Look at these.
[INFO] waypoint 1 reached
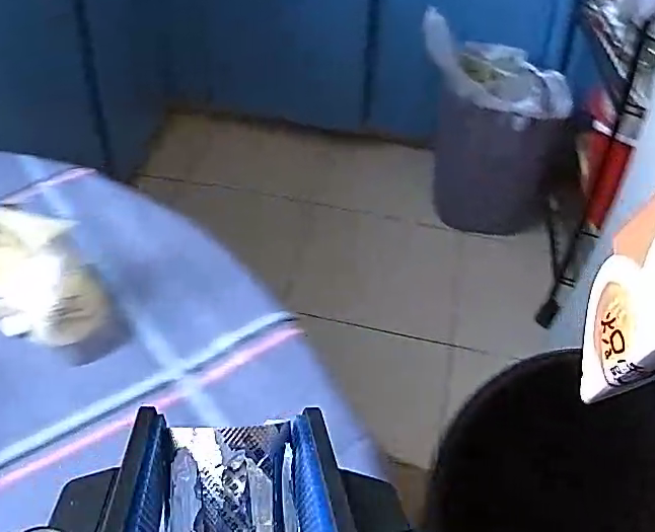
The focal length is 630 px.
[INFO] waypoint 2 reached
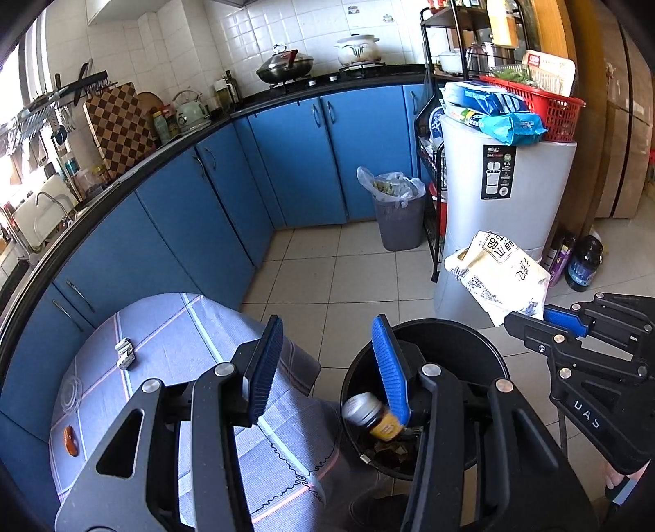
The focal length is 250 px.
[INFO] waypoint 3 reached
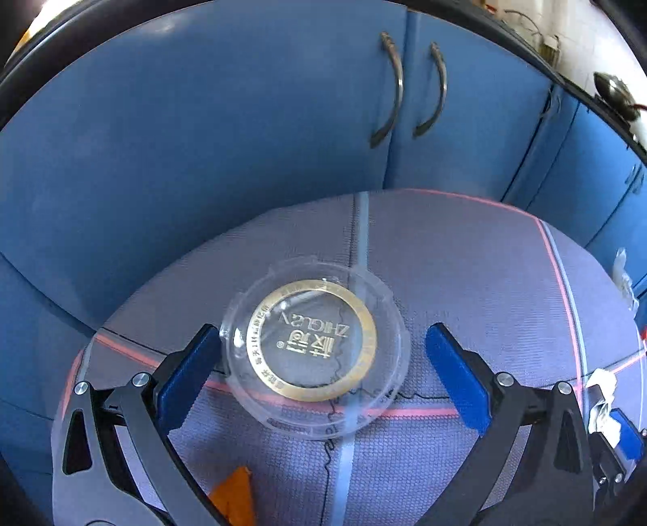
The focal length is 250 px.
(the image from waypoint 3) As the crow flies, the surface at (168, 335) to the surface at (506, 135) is 24.5 in.
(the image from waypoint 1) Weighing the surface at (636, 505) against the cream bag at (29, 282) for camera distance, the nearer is the cream bag at (29, 282).
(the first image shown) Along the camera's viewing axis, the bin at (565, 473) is 16.5 in out.
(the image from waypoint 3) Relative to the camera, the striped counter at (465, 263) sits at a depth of 5.3 in.
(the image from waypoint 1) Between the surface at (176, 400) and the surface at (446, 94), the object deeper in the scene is the surface at (446, 94).
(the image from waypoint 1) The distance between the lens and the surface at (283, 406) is 9.3 in.
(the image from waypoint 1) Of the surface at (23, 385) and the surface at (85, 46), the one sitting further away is the surface at (85, 46).
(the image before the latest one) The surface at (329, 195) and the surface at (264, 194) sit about 14.4 in from each other.
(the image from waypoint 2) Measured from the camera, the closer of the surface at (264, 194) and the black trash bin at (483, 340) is the black trash bin at (483, 340).
